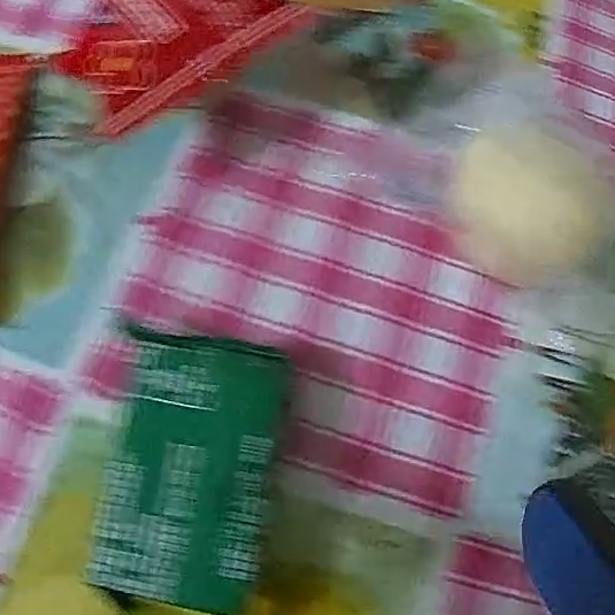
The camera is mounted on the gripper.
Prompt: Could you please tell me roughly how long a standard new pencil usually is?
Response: About 19 centimetres

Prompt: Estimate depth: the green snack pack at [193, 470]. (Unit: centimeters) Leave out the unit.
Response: 17.2

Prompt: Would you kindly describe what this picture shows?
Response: This is a blurry close view of several items, including a rectangular pack with pale print, a red object and a round pale yellow item, on a surface with a checked and colourful pattern.

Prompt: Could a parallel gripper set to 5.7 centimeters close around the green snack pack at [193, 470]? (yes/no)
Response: yes

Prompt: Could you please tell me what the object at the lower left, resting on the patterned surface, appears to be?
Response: It appears to be a green rectangular pack with blurry pale printing on it.

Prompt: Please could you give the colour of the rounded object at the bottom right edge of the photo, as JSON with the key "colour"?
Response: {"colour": "blue"}

